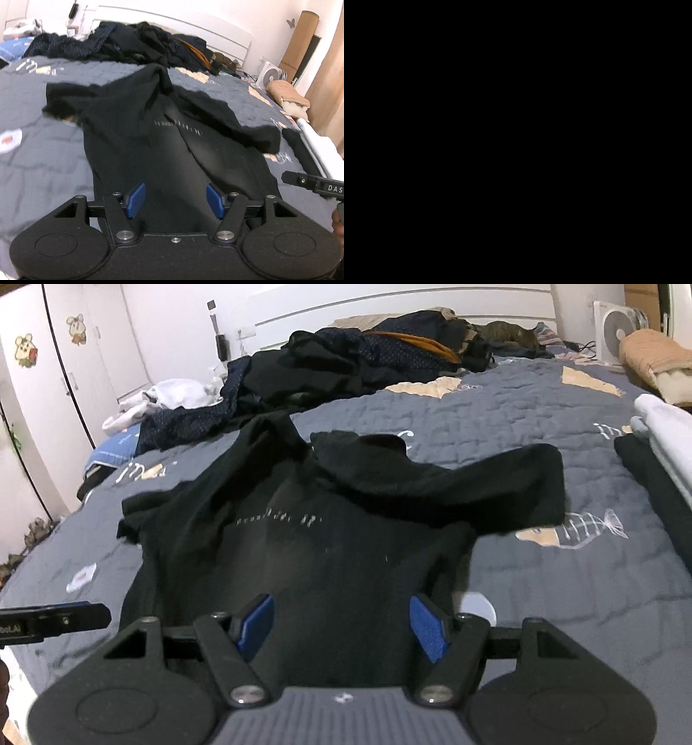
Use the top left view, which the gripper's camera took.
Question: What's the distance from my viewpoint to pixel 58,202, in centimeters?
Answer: 18 cm.

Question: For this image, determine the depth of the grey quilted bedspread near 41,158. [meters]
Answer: 0.22 m.

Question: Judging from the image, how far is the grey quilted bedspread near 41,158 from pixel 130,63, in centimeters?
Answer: 61 cm.

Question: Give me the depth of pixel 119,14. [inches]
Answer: 53 in.

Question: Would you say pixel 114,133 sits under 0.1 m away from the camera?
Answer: No.

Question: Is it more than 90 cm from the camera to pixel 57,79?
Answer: No.

